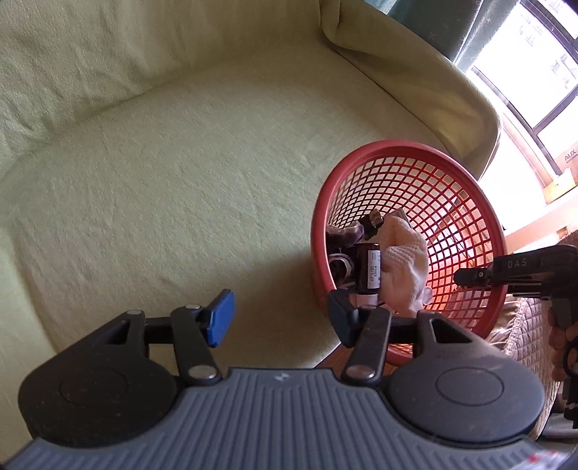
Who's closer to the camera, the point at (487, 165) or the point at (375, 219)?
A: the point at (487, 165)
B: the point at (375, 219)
B

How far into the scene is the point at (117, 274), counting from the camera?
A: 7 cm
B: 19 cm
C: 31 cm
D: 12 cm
C

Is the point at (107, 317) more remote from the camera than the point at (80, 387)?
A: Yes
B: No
A

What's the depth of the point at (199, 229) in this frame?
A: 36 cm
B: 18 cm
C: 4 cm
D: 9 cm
A

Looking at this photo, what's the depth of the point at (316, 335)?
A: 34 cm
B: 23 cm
A

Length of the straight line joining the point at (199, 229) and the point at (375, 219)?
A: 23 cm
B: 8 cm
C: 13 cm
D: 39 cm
A

